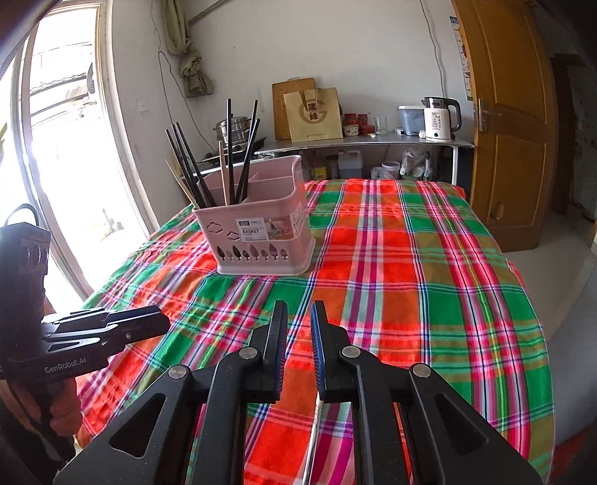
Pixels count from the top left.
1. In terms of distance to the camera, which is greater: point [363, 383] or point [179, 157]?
point [179, 157]
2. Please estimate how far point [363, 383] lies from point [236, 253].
roughly 28.5 centimeters
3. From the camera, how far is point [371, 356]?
roughly 7.4 centimeters
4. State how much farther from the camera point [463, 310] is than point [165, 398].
roughly 14.5 centimeters
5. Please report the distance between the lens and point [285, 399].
roughly 17.1 centimeters
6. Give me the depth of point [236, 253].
roughly 32.2 centimeters
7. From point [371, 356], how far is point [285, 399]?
roughly 13.8 centimeters
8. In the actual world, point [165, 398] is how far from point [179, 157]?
roughly 31.6 centimeters
